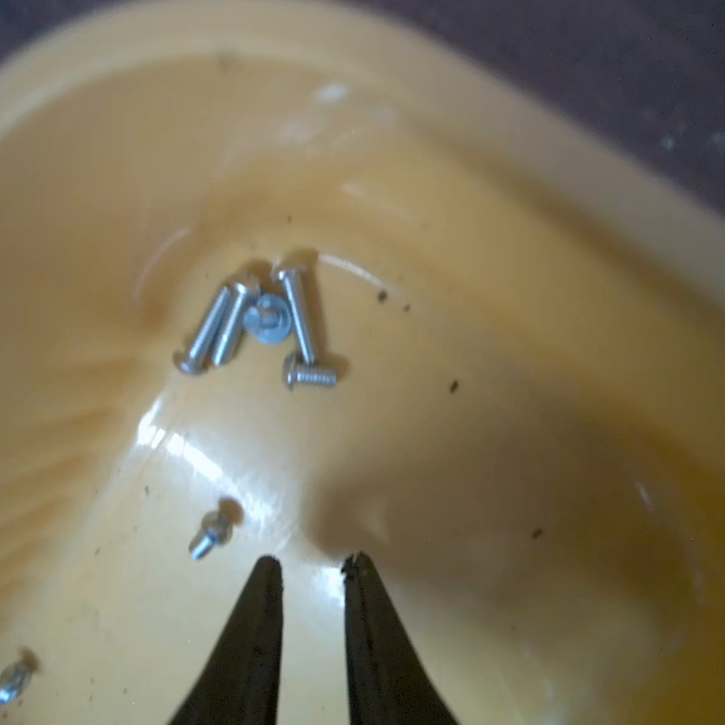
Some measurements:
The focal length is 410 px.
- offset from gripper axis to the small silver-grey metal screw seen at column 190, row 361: Left by 31 mm; up by 37 mm.
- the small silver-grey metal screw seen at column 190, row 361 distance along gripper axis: 34 mm.
